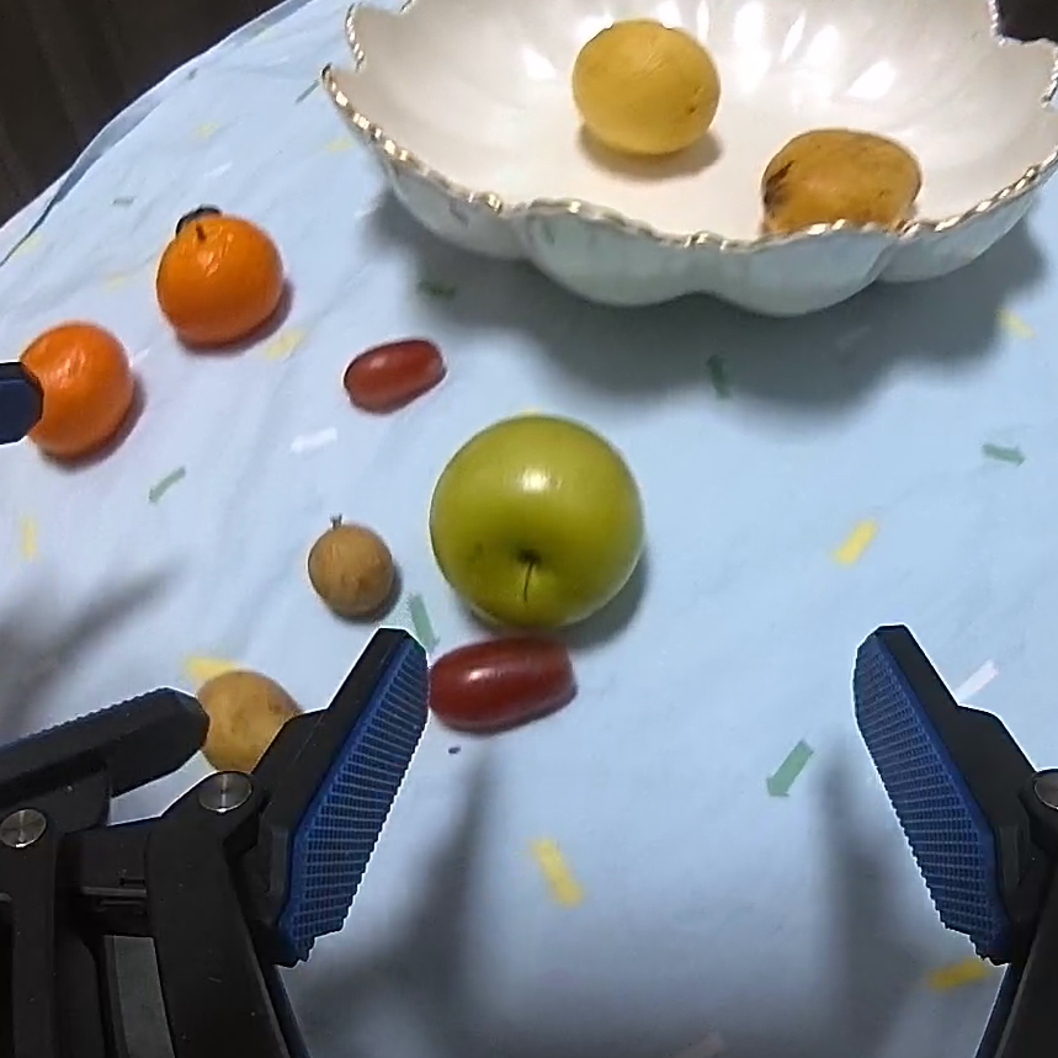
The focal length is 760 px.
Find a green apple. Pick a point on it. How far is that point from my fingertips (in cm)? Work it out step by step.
Where the fingertips would meet: at (645, 647), depth ≈ 12.9 cm
Green apple: at (536, 514), depth ≈ 15.2 cm
Forward = object depth - fingertip depth = 15.2 - 12.9 = 2.3 cm
Right of the fingertips ≈ -2.2 cm
Down from the fingertips ≈ -2.1 cm
Distance = √(forward² + right² + down²) = √(2.3² + (-2.2)² + (-2.1)²) = 3.8 cm
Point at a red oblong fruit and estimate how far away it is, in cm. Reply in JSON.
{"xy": [488, 686], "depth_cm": 15.5}
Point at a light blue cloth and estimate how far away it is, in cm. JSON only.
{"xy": [754, 942], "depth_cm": 13.1}
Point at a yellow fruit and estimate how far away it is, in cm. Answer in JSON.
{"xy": [644, 80], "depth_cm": 25.0}
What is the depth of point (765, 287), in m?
0.193
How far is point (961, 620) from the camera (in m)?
0.177
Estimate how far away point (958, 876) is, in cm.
7.1
